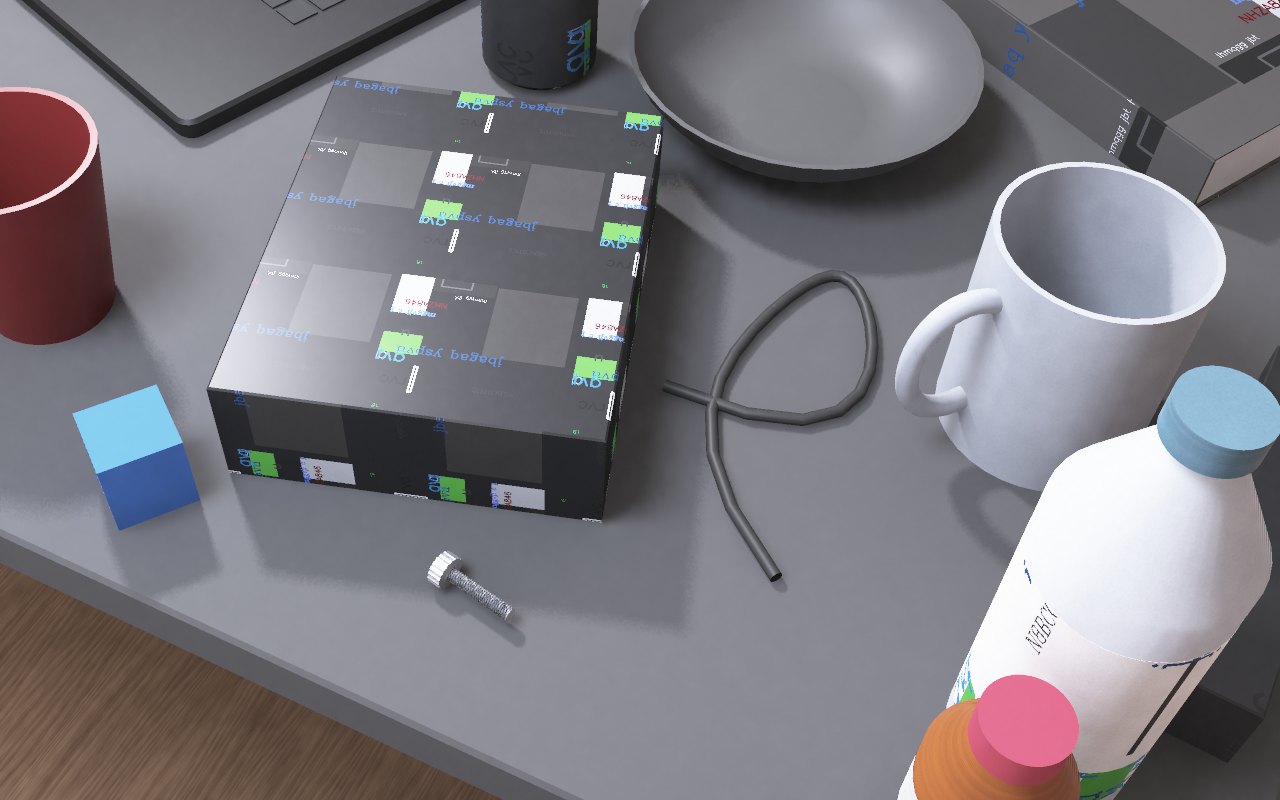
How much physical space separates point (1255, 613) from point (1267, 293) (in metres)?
0.223

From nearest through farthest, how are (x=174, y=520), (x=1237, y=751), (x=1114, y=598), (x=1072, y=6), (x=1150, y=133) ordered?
(x=1114, y=598) < (x=1237, y=751) < (x=174, y=520) < (x=1150, y=133) < (x=1072, y=6)

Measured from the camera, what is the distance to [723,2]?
797mm

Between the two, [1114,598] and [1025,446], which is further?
[1025,446]

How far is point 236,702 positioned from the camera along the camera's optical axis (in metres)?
1.220

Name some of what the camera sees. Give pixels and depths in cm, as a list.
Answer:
- bottle (1137, 571): 41.9 cm

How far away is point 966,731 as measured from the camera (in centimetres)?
44.2

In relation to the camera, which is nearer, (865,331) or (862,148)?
(865,331)

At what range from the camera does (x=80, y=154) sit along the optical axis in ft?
2.060

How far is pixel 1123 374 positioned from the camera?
1.847 feet

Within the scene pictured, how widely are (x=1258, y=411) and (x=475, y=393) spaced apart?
0.951 ft

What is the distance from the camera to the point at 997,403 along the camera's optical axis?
598mm

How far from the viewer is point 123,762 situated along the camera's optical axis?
3.874 feet

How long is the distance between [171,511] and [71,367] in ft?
0.312

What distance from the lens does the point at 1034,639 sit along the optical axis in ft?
1.512

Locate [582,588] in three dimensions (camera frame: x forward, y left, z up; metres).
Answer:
(0.579, 0.023, -0.075)

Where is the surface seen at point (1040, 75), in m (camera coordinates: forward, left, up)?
(0.785, -0.217, 0.176)

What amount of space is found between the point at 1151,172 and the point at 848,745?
374mm
